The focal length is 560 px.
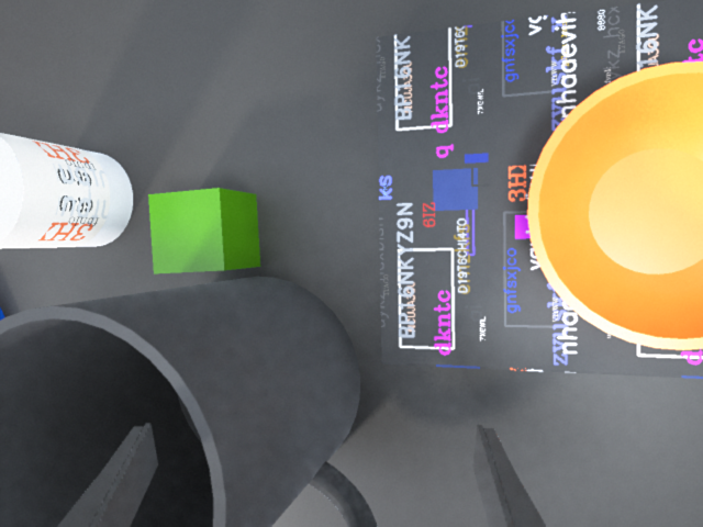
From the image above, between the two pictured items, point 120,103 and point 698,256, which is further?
point 120,103

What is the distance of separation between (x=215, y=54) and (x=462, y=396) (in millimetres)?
174

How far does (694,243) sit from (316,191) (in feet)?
0.443

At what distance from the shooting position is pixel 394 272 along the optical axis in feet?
0.686

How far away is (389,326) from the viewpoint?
211mm

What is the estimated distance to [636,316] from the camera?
170mm

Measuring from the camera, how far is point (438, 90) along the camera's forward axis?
0.202 meters

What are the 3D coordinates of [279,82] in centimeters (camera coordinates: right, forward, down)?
(-3.0, 23.1, -7.5)

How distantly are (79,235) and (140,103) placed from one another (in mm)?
65

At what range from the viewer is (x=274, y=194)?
234 mm

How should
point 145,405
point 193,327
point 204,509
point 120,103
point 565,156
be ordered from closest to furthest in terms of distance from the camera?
point 193,327, point 565,156, point 204,509, point 145,405, point 120,103

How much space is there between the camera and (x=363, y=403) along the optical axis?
0.743ft

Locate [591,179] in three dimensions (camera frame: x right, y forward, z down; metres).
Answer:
(0.079, 0.183, -0.028)

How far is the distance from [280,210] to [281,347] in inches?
3.08

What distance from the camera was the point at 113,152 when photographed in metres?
0.255

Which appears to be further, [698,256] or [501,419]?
[501,419]

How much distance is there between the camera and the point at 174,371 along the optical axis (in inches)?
4.90
